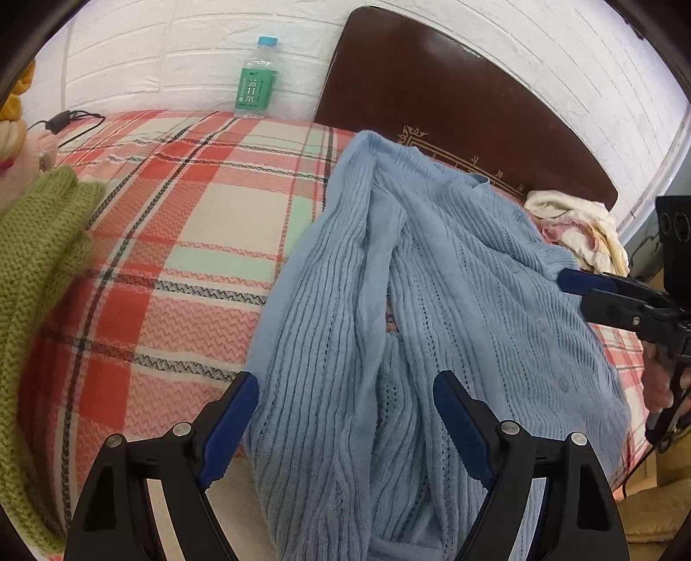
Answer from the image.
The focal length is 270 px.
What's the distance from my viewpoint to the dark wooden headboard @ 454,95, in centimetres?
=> 33.2 cm
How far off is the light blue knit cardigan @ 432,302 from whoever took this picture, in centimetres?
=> 18.1 cm
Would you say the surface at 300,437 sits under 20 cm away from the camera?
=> yep
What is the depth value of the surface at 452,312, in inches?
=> 6.9 in
